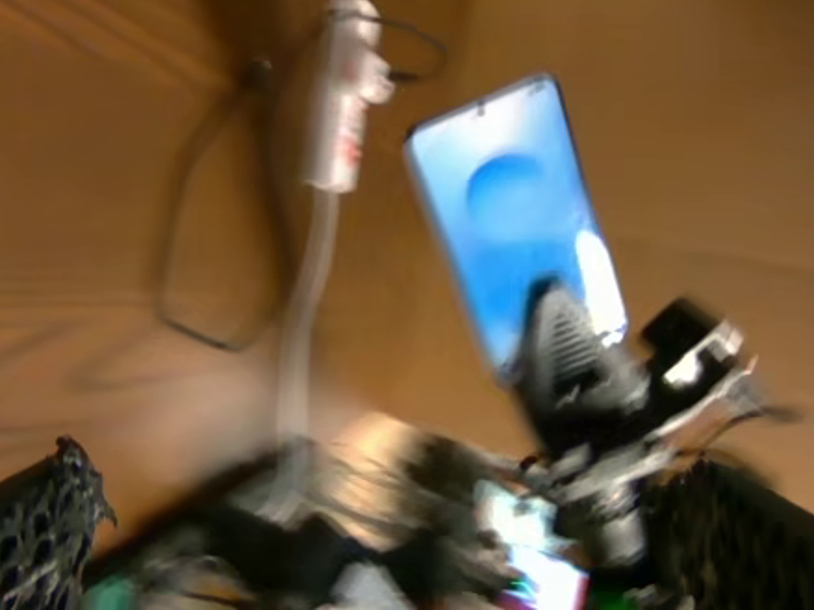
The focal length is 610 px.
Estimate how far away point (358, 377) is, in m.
0.89
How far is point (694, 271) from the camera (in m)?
0.88
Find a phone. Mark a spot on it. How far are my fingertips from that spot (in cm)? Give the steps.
Where the fingertips would meet: pixel (386, 489), depth ≈ 9.5 cm
Phone: pixel (492, 152), depth ≈ 28.9 cm
Forward = object depth − fingertip depth = 28.9 − 9.5 = 19.4 cm
Right of the fingertips ≈ 4.9 cm
Down from the fingertips ≈ -9.3 cm
Total distance = √(forward² + right² + down²) = √(19.4² + 4.9² + (-9.3)²) = 22.1 cm
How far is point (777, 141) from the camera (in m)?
0.82
